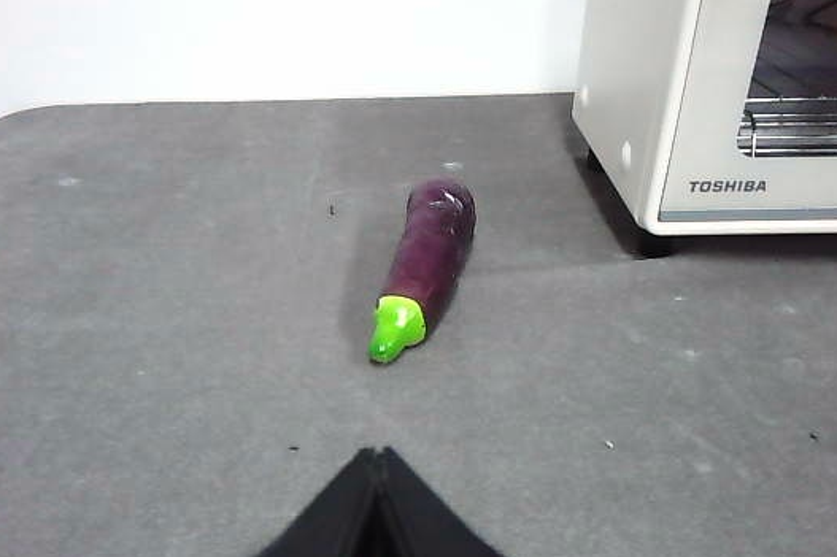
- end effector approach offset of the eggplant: 27 centimeters
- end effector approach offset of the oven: 28 centimeters
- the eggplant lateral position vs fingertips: Right: 3 centimeters
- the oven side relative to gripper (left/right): Right
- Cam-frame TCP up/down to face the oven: Up
